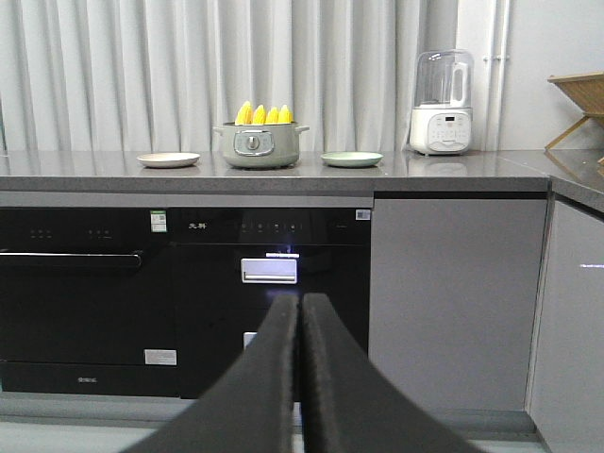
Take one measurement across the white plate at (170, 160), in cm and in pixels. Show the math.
Actual span: about 17.2 cm
Opposite edges: (139, 160), (196, 160)
Span in pixels = 196 - 139 = 57 px
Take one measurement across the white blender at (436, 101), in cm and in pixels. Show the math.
Actual span: about 20.8 cm
Opposite edges: (414, 101), (469, 102)
Span in pixels = sqrt((469 - 414)^2 + (102 - 101)^2) = 55 px
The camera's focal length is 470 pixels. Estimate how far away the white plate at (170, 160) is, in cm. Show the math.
Depth = focal length * actual span / span in pixels = 470 * 17.2 / 57 = 141.8 cm
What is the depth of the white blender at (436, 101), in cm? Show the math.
Depth = focal length * actual span / span in pixels = 470 * 20.8 / 55 = 177.7 cm
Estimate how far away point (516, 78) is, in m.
1.769
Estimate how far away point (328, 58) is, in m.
1.811
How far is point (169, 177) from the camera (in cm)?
129.9
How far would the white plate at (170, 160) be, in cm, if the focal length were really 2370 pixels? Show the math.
Depth = focal length * actual span / span in pixels = 2370 * 17.2 / 57 = 715.2 cm
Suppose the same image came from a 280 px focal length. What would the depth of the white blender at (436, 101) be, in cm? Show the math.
Depth = focal length * actual span / span in pixels = 280 * 20.8 / 55 = 105.9 cm
